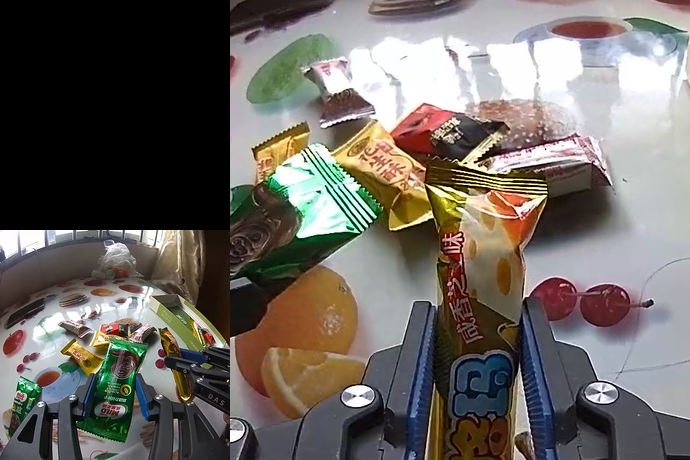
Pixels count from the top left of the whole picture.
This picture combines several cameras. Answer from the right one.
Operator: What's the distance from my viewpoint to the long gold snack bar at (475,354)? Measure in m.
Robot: 0.105 m
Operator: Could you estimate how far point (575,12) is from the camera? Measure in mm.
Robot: 280 mm
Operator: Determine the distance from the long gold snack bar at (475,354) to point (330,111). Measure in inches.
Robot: 7.3 in
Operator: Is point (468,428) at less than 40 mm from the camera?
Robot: no
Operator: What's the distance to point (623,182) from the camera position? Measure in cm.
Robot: 18.8 cm
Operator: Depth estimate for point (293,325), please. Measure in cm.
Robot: 17.8 cm
